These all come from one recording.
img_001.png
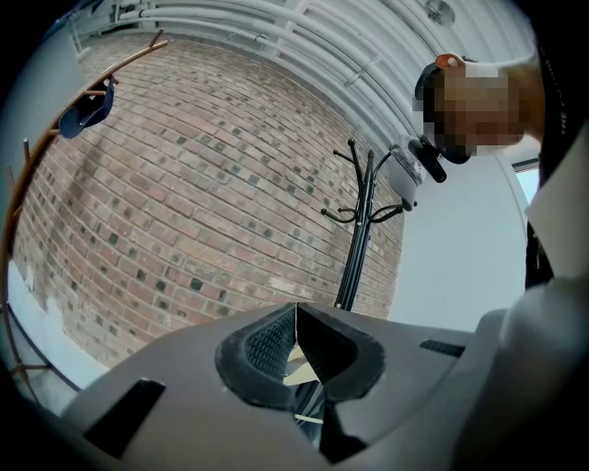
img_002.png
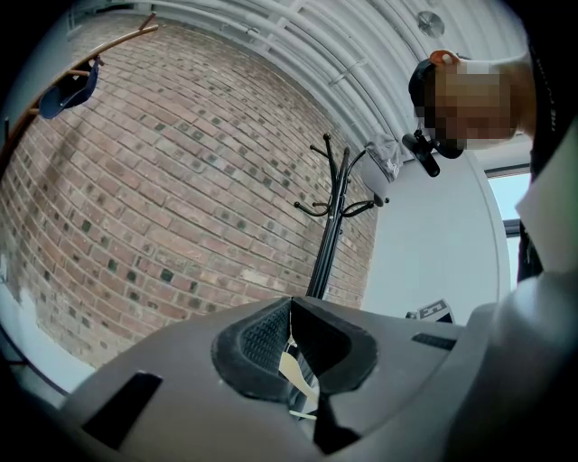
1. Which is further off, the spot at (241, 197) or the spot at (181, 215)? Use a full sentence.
In this photo, of the spot at (241, 197) and the spot at (181, 215), the more distant one is the spot at (241, 197).
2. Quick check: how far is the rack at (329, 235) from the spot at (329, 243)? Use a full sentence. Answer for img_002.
The direct distance between the rack at (329, 235) and the spot at (329, 243) works out to 0.022 meters.
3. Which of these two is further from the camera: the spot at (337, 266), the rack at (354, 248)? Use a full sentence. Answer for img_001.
Between the spot at (337, 266) and the rack at (354, 248), the one lying at greater depth is the spot at (337, 266).
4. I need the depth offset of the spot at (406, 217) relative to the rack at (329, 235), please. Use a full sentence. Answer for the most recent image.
Along the optical axis, the spot at (406, 217) is offset behind the rack at (329, 235) by 0.695 meters.
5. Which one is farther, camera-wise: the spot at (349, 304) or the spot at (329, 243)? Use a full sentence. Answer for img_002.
Of the spot at (349, 304) and the spot at (329, 243), the camera is farther from the spot at (349, 304).
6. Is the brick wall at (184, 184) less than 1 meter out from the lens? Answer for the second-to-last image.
yes
